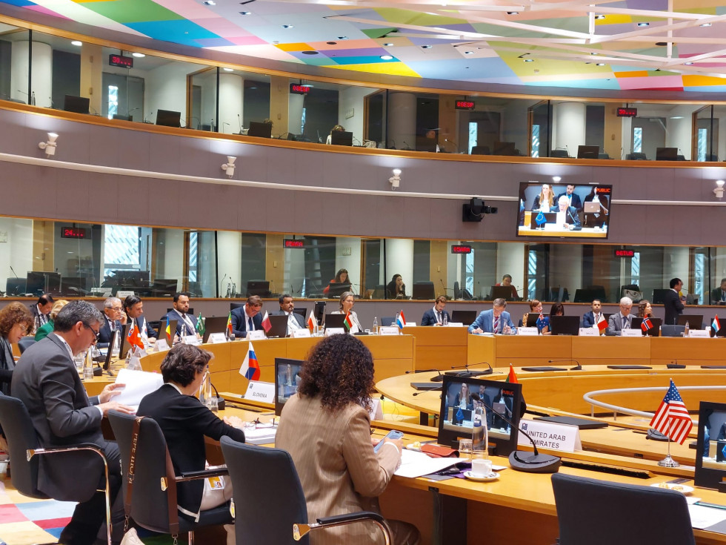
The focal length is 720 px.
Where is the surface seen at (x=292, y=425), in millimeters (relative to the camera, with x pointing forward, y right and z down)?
(2682, -261, 569)

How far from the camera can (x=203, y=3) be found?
9.91 meters

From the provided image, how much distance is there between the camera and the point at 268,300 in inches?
479

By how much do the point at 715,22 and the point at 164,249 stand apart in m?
9.11

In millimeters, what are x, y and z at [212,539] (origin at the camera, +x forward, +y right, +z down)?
(4168, -869, 1545)

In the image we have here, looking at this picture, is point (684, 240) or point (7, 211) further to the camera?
point (684, 240)

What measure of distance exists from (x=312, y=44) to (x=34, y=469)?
31.6ft

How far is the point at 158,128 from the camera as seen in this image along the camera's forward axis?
37.1 ft

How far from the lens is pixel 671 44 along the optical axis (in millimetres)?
10570

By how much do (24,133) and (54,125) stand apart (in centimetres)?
47

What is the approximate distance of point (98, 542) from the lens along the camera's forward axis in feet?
12.4

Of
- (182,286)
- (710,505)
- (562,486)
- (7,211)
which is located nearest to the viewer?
(562,486)

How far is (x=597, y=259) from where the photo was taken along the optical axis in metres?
13.8

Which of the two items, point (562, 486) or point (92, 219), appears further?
point (92, 219)

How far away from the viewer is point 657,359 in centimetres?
884

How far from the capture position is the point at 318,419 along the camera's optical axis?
2621mm

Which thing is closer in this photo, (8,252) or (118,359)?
(118,359)

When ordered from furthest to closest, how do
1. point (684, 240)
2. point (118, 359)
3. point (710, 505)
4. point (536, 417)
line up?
point (684, 240), point (118, 359), point (536, 417), point (710, 505)

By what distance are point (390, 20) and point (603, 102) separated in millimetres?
5685

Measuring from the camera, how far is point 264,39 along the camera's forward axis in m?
11.6

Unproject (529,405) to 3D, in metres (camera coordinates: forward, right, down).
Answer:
(4.32, 1.00, 0.80)

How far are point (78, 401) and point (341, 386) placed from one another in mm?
1573

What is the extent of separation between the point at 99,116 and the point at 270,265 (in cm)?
364
